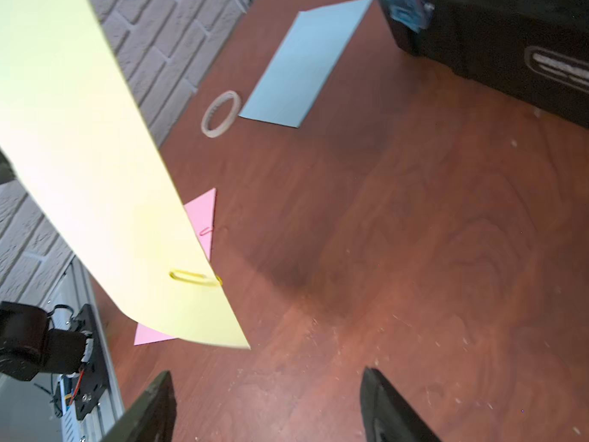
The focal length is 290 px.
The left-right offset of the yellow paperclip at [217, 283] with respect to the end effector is 27 millimeters to the left.
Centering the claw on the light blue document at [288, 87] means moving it 25 millimeters to the right and 64 millimeters up.
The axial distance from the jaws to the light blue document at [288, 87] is 418 millimeters.
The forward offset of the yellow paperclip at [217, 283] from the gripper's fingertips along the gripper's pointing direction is 54 millimeters.
